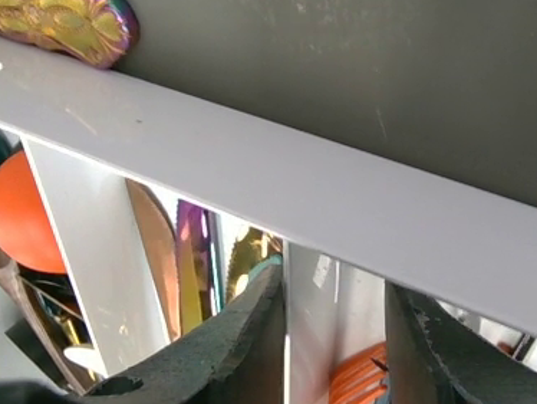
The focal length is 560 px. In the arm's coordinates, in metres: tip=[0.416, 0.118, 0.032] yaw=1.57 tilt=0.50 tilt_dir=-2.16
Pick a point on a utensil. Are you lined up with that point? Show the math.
Utensil: at (69, 13)
Where the gripper would land: (337, 275)
Error right in the image ~ -0.087 m
Error up in the image ~ 0.055 m
Image right, in the arm's axes = (cos(yaw), sin(yaw)) = (cos(1.57), sin(1.57)) = (0.001, 1.000)
Image up, in the arm's axes = (-sin(yaw), cos(yaw)) = (-1.000, 0.001)
Move = error right * image right + error up * image up = -0.087 * (0.001, 1.000) + 0.055 * (-1.000, 0.001) = (-0.055, -0.087) m
Goal = tip + move = (0.416, 0.118) + (-0.055, -0.087) = (0.361, 0.031) m
Length of the move = sqrt((-0.055)**2 + (-0.087)**2) = 0.103 m
Lined up (within 0.02 m)? 0.103 >= 0.02, so no
